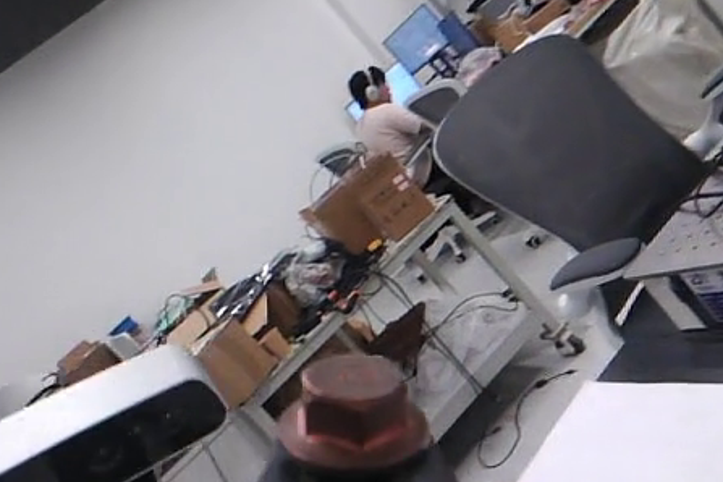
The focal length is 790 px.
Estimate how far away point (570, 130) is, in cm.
161.2
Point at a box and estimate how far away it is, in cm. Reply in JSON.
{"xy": [235, 361], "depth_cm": 235.3}
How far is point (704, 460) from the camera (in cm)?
64.9
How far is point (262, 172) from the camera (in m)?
4.062
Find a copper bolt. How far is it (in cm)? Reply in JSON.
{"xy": [355, 418], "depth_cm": 9.9}
